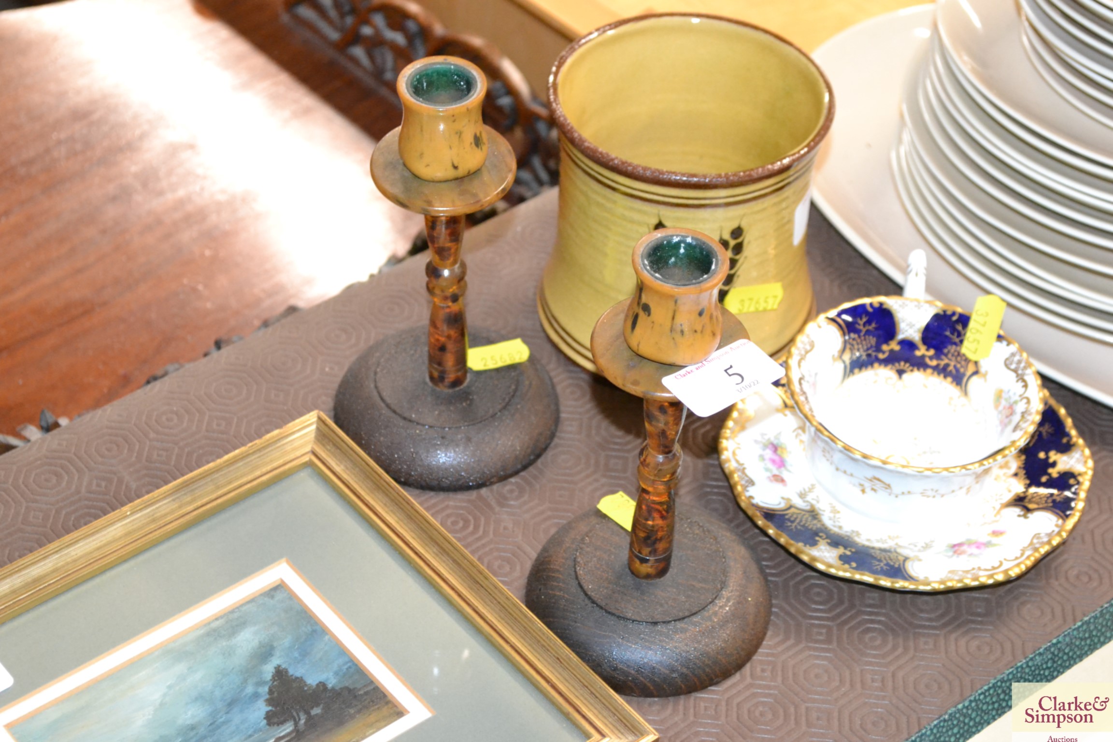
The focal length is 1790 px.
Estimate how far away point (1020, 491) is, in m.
0.691
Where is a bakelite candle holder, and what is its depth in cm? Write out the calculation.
Pixel: (665, 553)
Endpoints: (649, 693), (669, 229)
Apparent size = √((669 − 649)² + (693 − 229)²) = 464 px
True size ≈ 16.3 cm
Distance from the camera = focal length × true size ÷ apparent size = 1790 × 16.3 ÷ 464 = 62.9 cm
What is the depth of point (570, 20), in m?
0.932
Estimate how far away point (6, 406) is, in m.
0.756
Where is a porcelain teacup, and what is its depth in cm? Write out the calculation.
Pixel: (906, 407)
Endpoints: (786, 374), (1026, 441)
Apparent size = √((1026 − 786)² + (441 − 374)²) = 249 px
True size ≈ 9.8 cm
Distance from the camera = focal length × true size ÷ apparent size = 1790 × 9.8 ÷ 249 = 70.4 cm
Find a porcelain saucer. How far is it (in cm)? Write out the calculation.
Pixel: (913, 546)
Endpoints: (733, 486), (1077, 520)
Apparent size = √((1077 − 733)² + (520 − 486)²) = 346 px
True size ≈ 13.1 cm
Distance from the camera = focal length × true size ÷ apparent size = 1790 × 13.1 ÷ 346 = 67.8 cm
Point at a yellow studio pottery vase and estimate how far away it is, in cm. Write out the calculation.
Pixel: (681, 164)
Endpoints: (588, 367), (745, 23)
Apparent size = √((745 − 588)² + (367 − 23)²) = 378 px
True size ≈ 15.2 cm
Distance from the camera = focal length × true size ÷ apparent size = 1790 × 15.2 ÷ 378 = 72.0 cm
